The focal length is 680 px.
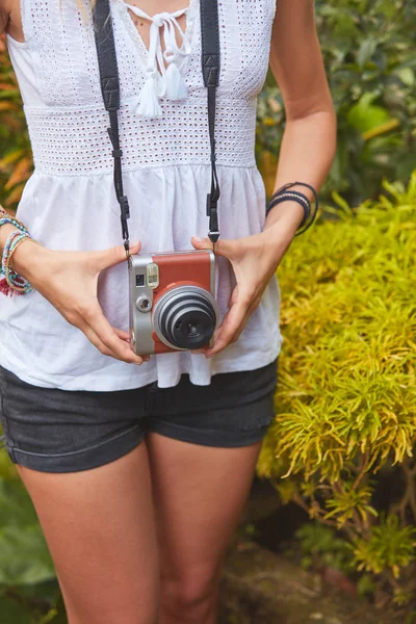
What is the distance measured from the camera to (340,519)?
54.0 inches

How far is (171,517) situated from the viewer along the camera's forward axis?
3.80ft

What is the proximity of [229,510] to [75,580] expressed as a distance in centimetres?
27

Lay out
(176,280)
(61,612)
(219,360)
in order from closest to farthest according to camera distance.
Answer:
(176,280)
(219,360)
(61,612)

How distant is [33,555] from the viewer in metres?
1.60

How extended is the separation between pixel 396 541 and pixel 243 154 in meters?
0.99

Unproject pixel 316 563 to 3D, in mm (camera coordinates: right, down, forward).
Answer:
(339, 783, 2117)

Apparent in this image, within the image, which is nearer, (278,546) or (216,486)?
(216,486)

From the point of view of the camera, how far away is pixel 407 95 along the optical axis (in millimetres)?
2277

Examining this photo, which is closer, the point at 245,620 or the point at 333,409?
the point at 333,409

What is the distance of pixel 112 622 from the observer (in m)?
1.06

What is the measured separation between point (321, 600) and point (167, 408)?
1.23m

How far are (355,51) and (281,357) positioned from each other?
121cm

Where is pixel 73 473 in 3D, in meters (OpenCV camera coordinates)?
(-0.20, 0.24, 0.99)

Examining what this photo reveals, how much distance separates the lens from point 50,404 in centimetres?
97

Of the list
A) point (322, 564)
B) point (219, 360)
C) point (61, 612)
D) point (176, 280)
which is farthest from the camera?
point (322, 564)

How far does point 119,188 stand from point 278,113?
1.50 m

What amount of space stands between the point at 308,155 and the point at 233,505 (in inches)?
23.9

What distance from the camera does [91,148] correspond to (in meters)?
0.90

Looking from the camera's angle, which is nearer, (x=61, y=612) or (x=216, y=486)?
(x=216, y=486)

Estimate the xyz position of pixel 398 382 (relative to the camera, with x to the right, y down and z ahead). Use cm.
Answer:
(35, 13, 126)

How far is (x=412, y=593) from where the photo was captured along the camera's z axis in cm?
176

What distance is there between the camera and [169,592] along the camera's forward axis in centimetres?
124
